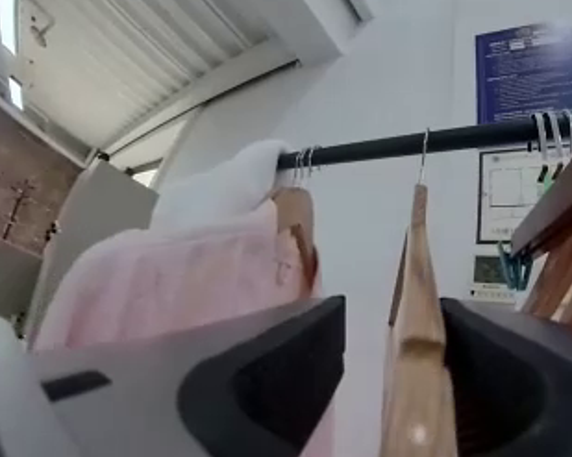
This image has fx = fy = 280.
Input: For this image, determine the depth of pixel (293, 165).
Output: 39.0 centimetres
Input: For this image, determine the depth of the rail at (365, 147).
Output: 30.9 centimetres
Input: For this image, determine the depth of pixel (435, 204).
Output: 51.3 centimetres
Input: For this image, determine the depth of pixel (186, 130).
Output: 203.0 centimetres
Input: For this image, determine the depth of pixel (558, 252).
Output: 17.1 centimetres
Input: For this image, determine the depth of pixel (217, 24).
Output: 149.7 centimetres
